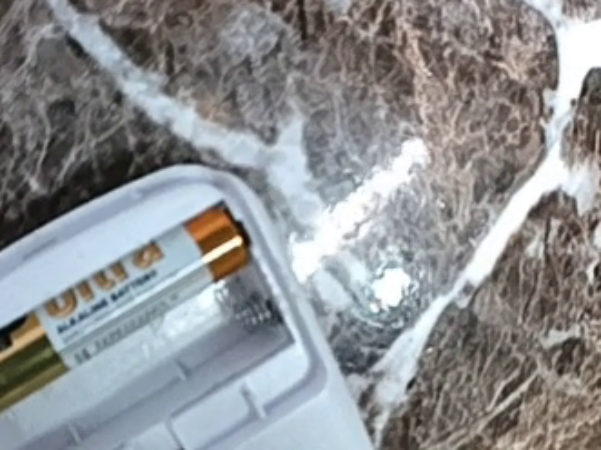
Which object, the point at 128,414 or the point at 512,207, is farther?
the point at 512,207

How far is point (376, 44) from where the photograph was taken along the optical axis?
0.096m

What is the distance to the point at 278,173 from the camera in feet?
0.305

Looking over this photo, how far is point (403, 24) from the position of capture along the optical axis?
0.321 feet

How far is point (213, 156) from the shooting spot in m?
0.089

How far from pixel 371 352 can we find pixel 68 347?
5.1 cm

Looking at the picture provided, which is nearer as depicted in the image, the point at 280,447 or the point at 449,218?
the point at 280,447

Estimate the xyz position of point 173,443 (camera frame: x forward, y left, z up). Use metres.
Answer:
(0.075, 0.016, -0.028)

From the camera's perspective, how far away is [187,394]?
7.8 cm

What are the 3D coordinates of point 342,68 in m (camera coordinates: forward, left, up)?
(0.095, -0.007, 0.024)

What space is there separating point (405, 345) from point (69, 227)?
0.060m

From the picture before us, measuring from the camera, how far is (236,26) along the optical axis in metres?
0.088

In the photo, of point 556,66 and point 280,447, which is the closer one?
point 280,447

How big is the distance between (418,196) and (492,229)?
0.057 ft

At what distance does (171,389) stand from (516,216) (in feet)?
0.228

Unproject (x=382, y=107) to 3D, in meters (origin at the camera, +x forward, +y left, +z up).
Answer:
(0.098, -0.013, 0.019)

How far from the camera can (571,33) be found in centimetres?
11.2

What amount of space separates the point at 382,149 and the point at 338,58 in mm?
16

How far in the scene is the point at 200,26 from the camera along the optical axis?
0.086m

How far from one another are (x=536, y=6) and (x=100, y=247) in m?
0.089

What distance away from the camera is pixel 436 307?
0.107 m
